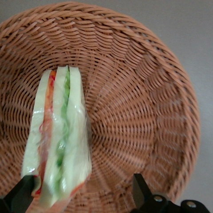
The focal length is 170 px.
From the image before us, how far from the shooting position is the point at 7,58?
20.3cm

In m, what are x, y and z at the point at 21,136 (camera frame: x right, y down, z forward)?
(-0.118, 0.042, 0.237)

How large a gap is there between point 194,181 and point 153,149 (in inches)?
3.68

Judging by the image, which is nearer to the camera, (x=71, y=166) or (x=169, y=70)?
(x=71, y=166)

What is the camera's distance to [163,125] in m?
0.224

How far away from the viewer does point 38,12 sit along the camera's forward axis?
17.4 cm

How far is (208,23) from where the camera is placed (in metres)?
0.229

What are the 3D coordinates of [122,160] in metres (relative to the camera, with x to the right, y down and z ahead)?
(0.022, 0.077, 0.242)

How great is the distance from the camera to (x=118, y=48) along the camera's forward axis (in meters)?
0.200

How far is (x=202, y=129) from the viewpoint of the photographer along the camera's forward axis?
0.818ft

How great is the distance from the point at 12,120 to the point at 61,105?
11.4 centimetres

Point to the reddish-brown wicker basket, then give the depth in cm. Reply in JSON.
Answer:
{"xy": [142, 111], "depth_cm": 22.8}

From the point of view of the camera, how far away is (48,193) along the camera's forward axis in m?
0.141

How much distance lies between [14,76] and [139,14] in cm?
18.6

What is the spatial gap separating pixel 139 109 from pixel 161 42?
8.8 cm

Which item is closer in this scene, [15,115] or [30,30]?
[30,30]

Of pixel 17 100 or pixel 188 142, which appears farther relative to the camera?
pixel 17 100

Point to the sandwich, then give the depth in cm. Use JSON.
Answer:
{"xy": [60, 138], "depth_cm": 15.3}

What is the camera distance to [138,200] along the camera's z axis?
12.9 cm
